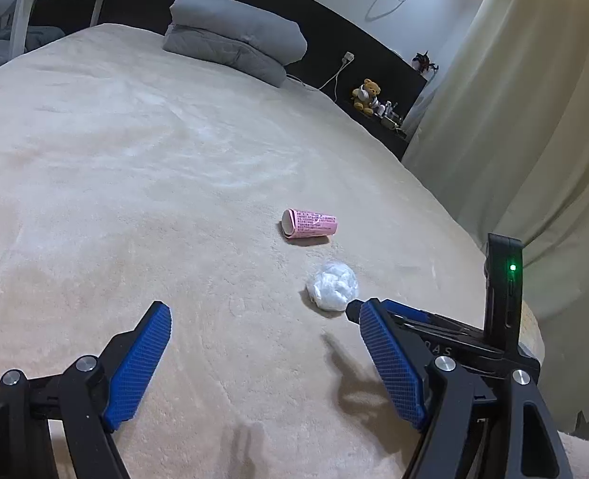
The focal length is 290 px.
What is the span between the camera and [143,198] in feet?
0.866

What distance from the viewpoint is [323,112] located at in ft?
3.932

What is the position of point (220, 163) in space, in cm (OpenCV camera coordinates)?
(-10.1, -10.6, 38.8)

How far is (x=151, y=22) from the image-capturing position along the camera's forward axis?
1.176m

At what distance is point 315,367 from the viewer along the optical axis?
225 mm

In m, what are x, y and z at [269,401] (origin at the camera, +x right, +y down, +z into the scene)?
(-0.015, 0.115, 0.184)

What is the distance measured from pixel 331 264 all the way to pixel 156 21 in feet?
5.718

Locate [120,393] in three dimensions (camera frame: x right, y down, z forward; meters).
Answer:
(-0.049, 0.046, 0.065)

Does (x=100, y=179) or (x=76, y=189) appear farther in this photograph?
(x=100, y=179)

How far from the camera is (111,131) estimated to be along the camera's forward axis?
31.9cm

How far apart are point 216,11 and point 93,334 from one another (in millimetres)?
1364

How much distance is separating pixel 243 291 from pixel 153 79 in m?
0.612

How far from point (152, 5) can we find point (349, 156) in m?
1.466

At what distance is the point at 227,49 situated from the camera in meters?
1.093

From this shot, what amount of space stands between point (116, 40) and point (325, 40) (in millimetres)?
1325

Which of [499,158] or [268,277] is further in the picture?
[499,158]

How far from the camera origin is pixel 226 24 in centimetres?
101.7

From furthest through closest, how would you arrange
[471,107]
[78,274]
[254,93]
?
[471,107]
[254,93]
[78,274]

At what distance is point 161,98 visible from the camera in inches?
19.38

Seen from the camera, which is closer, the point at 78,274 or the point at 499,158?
the point at 78,274

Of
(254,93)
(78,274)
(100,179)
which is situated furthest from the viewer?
(254,93)

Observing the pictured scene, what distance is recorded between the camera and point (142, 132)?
0.352 meters

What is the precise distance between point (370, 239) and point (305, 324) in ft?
0.758
